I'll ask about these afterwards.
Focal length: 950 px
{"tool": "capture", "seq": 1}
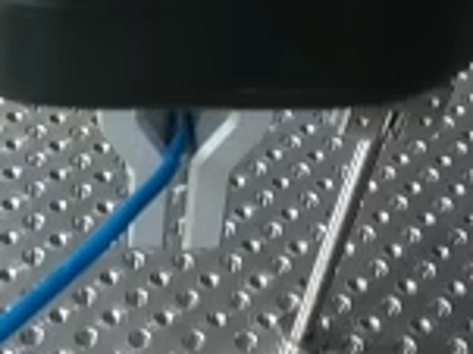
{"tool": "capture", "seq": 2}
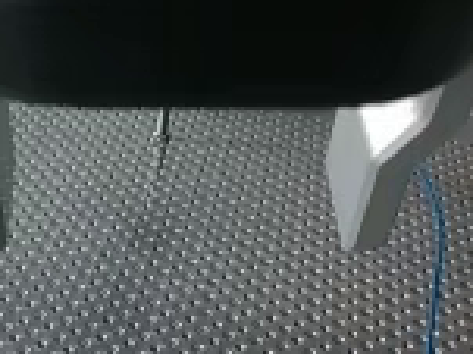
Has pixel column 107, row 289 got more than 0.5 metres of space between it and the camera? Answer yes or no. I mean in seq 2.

yes

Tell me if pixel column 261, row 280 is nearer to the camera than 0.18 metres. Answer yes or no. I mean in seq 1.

no

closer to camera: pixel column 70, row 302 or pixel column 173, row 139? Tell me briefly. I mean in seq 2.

Pixel column 70, row 302, by the look of it.

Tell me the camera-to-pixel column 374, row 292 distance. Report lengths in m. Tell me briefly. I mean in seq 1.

Looks like 0.389 metres.

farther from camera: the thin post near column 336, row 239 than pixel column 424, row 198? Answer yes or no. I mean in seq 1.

no

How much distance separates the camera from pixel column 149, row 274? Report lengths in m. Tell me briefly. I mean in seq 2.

About 0.758 metres from the camera.

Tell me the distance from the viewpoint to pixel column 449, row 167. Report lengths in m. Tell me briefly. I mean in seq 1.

That's 0.459 metres.

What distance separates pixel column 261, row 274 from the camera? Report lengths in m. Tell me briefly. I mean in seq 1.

Estimated at 0.386 metres.

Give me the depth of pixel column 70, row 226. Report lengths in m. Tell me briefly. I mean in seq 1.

The depth is 0.385 metres.

